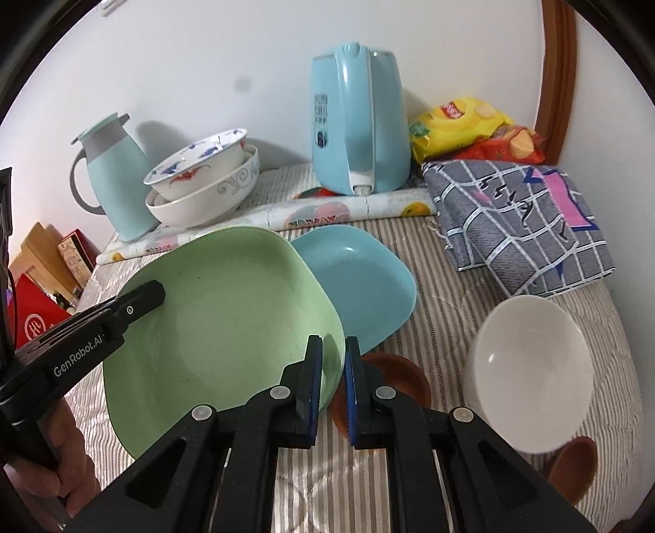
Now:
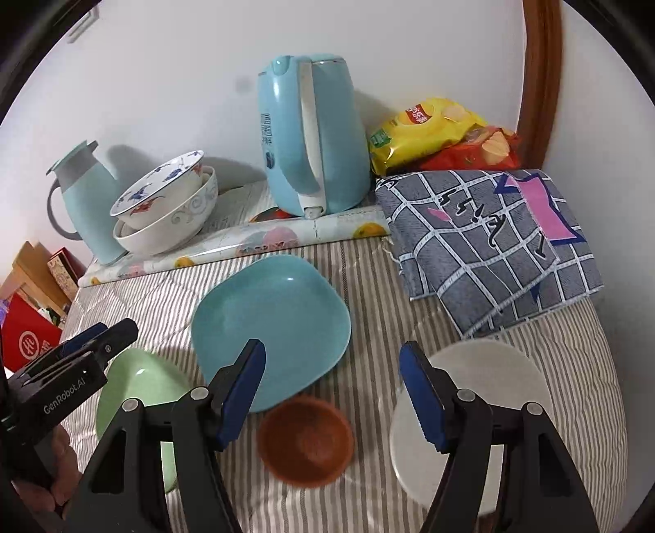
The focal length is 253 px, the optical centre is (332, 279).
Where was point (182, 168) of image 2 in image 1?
[219, 147]
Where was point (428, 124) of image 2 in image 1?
[462, 119]
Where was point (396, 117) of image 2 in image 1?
[431, 112]
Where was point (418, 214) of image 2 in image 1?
[466, 193]
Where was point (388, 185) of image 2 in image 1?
[435, 169]
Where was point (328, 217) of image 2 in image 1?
[378, 195]
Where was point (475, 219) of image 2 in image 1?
[509, 203]
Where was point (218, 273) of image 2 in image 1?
hidden
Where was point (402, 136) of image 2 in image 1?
[439, 129]
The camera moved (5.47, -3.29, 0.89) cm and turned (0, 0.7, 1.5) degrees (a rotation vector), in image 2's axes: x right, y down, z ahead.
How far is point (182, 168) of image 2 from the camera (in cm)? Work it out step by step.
Same point in image 1: (219, 147)
Lens distortion: too large to triangulate
Estimated depth ≈ 36.4 cm
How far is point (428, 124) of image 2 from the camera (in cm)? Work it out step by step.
Same point in image 1: (462, 119)
Lens distortion: too large to triangulate
Estimated depth ≈ 28.3 cm
